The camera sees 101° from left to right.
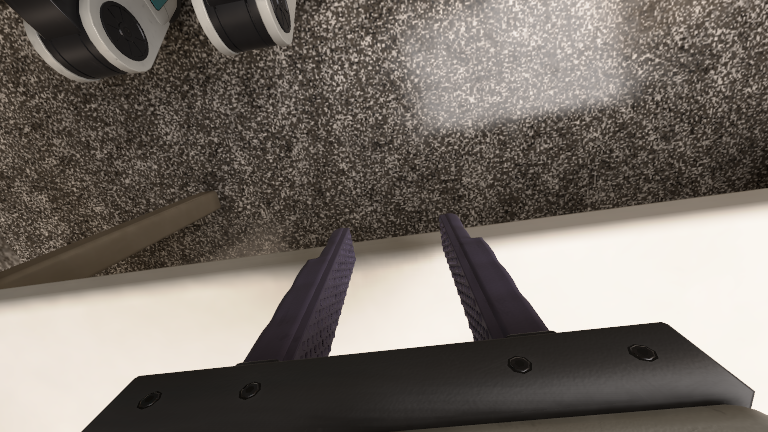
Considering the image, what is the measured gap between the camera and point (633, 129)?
0.888 meters

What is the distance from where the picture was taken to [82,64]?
49.8 cm

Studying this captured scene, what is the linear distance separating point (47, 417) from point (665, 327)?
1.475ft

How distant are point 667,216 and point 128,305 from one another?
398mm

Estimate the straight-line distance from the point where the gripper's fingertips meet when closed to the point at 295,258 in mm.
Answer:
88

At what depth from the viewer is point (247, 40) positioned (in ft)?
1.605

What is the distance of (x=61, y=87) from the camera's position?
0.909 meters

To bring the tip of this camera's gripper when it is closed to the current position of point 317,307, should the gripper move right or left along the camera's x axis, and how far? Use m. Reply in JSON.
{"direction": "left", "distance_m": 0.034}

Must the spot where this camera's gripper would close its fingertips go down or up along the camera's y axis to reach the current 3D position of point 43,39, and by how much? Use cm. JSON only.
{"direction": "up", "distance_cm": 27.6}

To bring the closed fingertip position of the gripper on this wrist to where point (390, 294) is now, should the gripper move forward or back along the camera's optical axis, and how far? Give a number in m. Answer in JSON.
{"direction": "forward", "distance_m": 0.026}

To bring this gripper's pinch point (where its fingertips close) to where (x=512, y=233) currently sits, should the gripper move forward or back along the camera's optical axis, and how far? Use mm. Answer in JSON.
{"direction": "forward", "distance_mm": 20}

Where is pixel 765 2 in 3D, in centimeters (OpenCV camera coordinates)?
(94.7, -53.0, 78.7)

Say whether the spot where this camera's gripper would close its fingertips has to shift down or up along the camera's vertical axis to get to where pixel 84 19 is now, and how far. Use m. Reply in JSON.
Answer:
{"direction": "up", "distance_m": 0.299}

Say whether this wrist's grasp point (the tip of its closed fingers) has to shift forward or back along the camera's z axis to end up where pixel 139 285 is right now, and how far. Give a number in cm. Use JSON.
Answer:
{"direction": "forward", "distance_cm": 3.9}

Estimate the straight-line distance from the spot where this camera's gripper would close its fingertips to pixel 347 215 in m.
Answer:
0.798

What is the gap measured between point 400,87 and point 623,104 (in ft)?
2.012

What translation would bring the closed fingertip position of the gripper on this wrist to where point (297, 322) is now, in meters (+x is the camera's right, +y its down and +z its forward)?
(-0.038, 0.023, -0.097)

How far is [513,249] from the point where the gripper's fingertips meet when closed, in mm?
83

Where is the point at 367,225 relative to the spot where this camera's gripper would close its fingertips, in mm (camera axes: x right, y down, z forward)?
(-60, 16, 796)

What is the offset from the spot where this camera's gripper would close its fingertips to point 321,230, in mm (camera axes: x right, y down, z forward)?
(-208, 32, 807)
